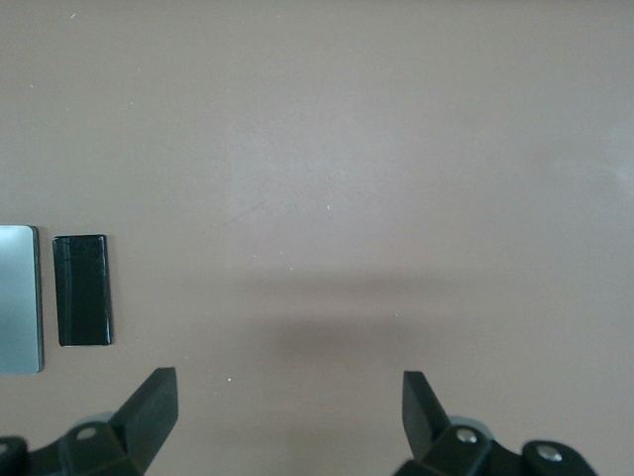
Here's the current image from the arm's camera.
**Question:** Is the spot at pixel (375,68) nearer than 300 millimeters to the camera or not?
**Answer:** no

**Question:** Is the spot at pixel (233,179) nearer than 1000 millimeters to the camera or not?
**Answer:** yes

**Question:** Is the spot at pixel (191,333) nearer than 1000 millimeters to the camera or not?
**Answer:** yes

**Question:** Is the spot at pixel (512,380) nearer than 400 millimeters to the camera or not?
**Answer:** no

**Question:** Is the spot at pixel (160,293) nearer than 1000 millimeters to the camera or not?
**Answer:** yes

**Question:** Is the spot at pixel (541,390) nearer than 1100 millimeters to the camera or not?
**Answer:** yes

**Question:** From the camera's point of view, is the spot at pixel (352,414) more than 770 millimeters away?
**Answer:** no

